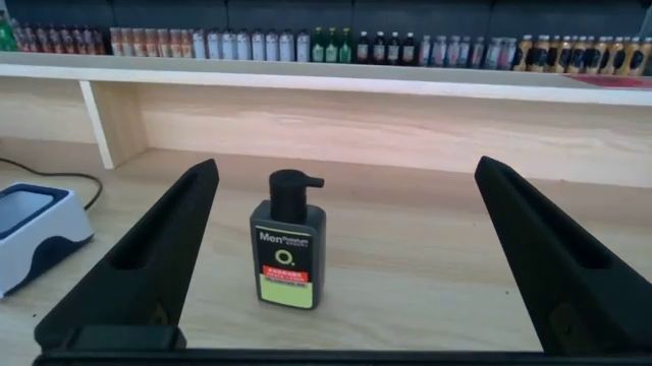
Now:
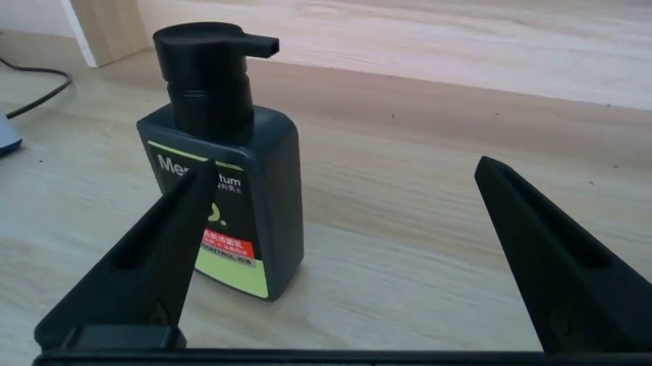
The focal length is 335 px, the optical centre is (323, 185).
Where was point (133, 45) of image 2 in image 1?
[138, 148]
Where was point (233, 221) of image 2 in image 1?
[299, 262]
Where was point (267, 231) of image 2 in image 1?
[317, 266]
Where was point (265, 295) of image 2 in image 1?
[309, 305]
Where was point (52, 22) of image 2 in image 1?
[55, 131]
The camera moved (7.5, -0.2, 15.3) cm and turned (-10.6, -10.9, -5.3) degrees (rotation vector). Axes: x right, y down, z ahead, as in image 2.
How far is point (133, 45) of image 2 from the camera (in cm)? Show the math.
In image 1: (138, 148)
Lens distortion: small
Corrected for the turn = (138, 148) rotated by (10.6, 10.9, 5.3) degrees = (215, 75)
Disparity in x = 215 - 133 = 82 px
Pixels from centre = 215 - 323 = -108 px
Depth = (focal length · move right - pixels from centre · move ahead) / disparity = (335 · 7.5 - (-108) · 15.3) / 82 = (2512.5 - (-1652.4)) / 82 = 4164.9 / 82 = 50.8 cm
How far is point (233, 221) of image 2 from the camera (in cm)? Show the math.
In image 1: (299, 262)
Lens distortion: small
Corrected for the turn = (299, 262) rotated by (10.6, 10.9, 5.3) degrees = (359, 199)
Disparity in x = 359 - 233 = 126 px
Pixels from centre = 359 - 323 = 36 px
Depth = (focal length · move right - pixels from centre · move ahead) / disparity = (335 · 7.5 - 36 · 15.3) / 126 = (2512.5 - 550.8) / 126 = 1961.7 / 126 = 15.6 cm
